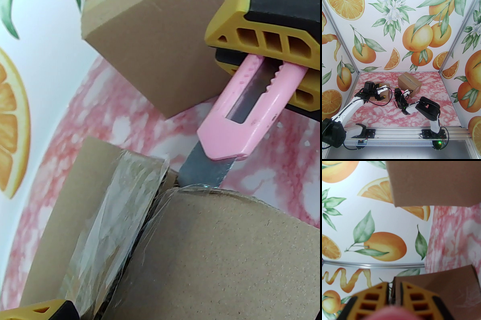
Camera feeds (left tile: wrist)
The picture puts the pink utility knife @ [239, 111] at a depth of 10 cm.
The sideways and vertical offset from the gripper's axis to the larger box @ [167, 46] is 1 cm left and 9 cm up.
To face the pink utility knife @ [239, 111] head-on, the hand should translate 3 cm right and 6 cm up.
